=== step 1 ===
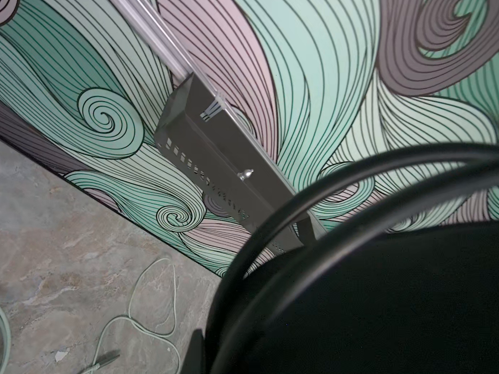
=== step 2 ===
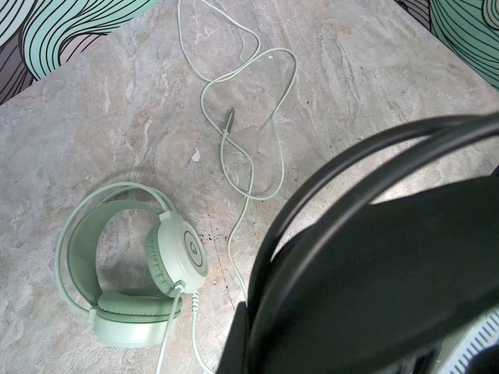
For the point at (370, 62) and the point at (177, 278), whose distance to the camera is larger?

the point at (370, 62)

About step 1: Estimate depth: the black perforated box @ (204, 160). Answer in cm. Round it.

33 centimetres

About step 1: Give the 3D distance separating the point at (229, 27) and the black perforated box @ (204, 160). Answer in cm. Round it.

20 centimetres

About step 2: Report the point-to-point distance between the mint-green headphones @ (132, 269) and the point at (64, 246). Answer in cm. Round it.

12 centimetres

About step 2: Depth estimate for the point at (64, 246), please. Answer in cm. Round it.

35 centimetres

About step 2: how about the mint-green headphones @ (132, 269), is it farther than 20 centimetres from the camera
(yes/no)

yes

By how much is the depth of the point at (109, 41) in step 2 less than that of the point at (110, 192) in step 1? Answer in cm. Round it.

13 centimetres

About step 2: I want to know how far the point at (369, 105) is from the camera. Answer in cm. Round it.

42 centimetres

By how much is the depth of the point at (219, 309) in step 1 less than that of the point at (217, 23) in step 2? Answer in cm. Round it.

38 centimetres

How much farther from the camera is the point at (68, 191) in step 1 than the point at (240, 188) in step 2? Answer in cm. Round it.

12 centimetres

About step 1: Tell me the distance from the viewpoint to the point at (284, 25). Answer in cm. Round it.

38 centimetres

